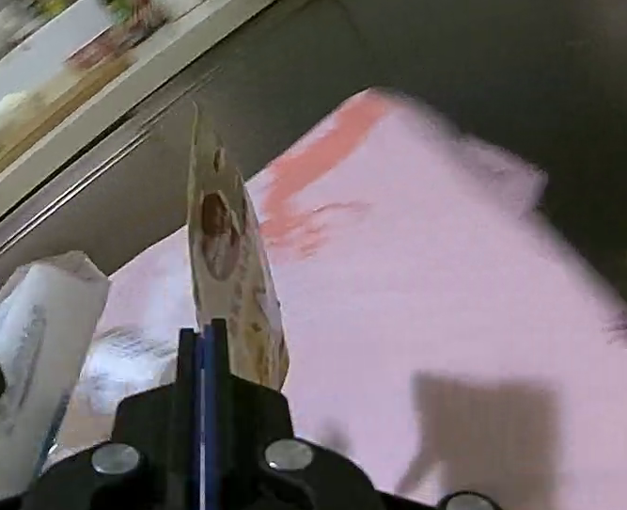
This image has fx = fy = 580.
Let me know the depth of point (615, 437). Roughly 7.8 in from the viewpoint.
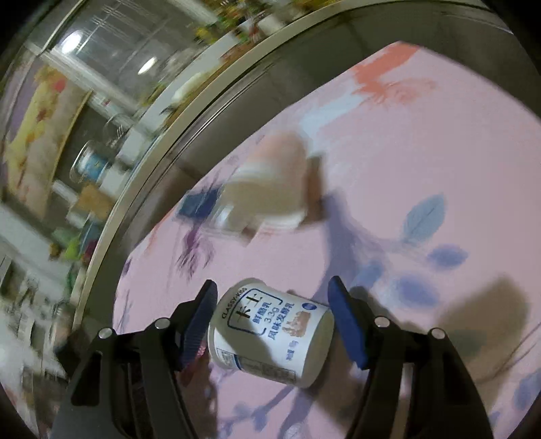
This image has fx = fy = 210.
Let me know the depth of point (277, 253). Roughly 7.7 in from the viewpoint.
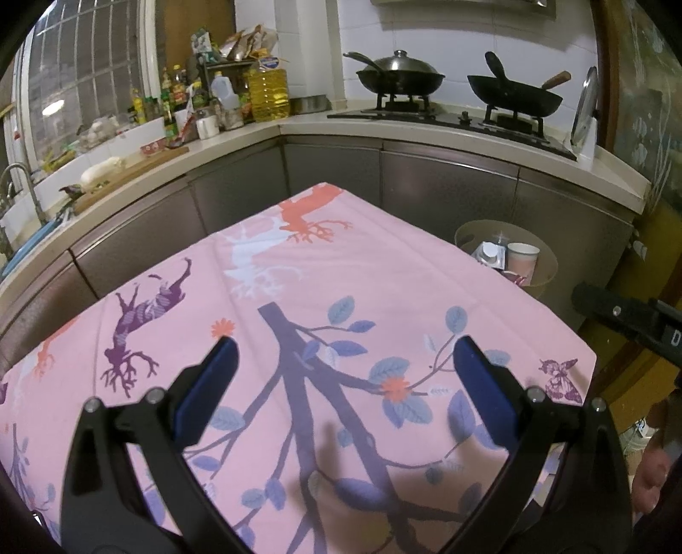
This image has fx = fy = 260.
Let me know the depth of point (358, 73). Roughly 27.6 in from the viewpoint.
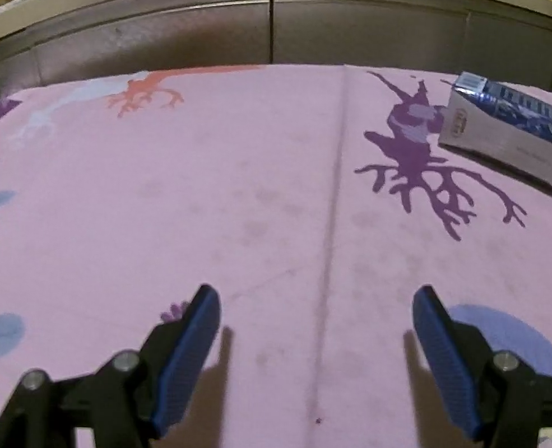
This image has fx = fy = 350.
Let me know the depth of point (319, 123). Roughly 9.9 in from the viewpoint.
